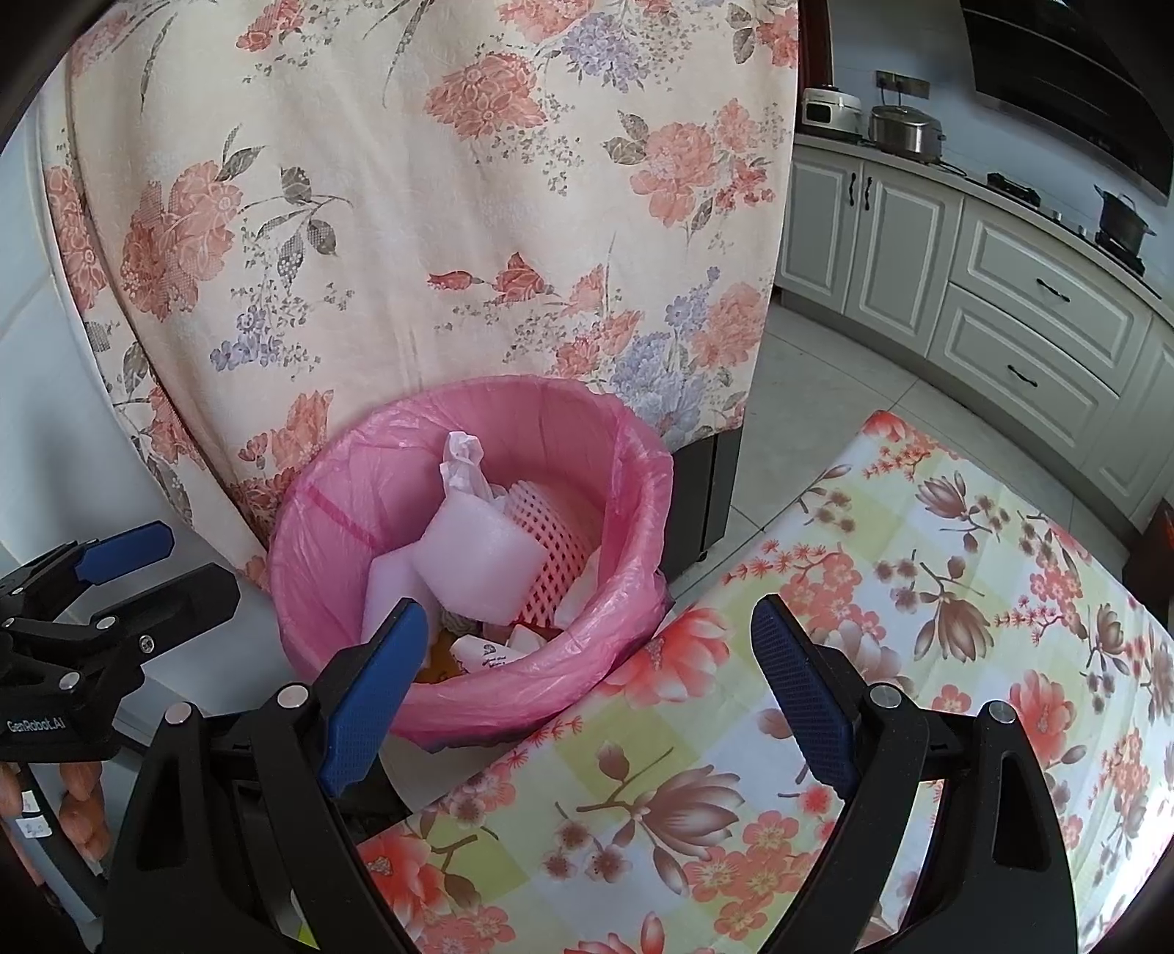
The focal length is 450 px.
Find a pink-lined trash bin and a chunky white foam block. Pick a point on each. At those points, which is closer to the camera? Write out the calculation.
Pink-lined trash bin: pixel (368, 494), depth ≈ 32.2 cm
Chunky white foam block: pixel (475, 558), depth ≈ 26.9 cm
Comparison: 26.9 < 32.2
Answer: chunky white foam block
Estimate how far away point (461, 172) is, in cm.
25.9
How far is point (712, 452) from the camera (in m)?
0.713
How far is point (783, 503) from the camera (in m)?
1.069
